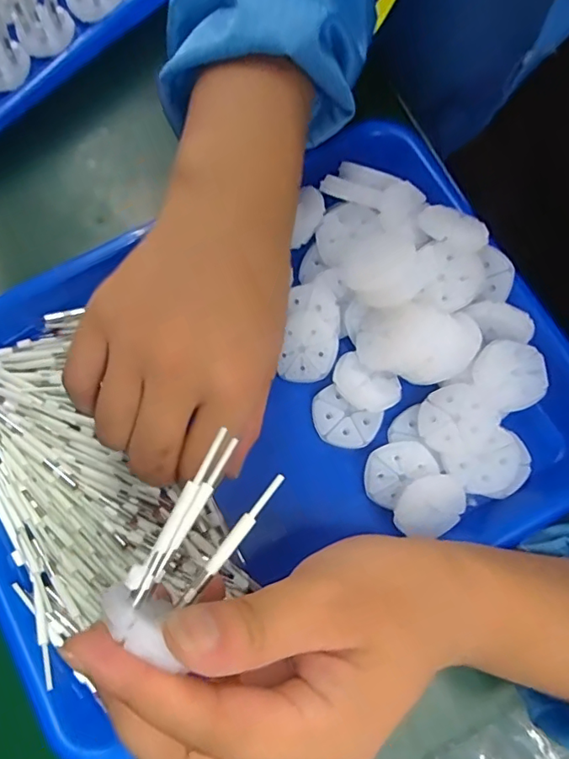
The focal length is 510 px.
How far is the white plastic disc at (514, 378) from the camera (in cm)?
27.4
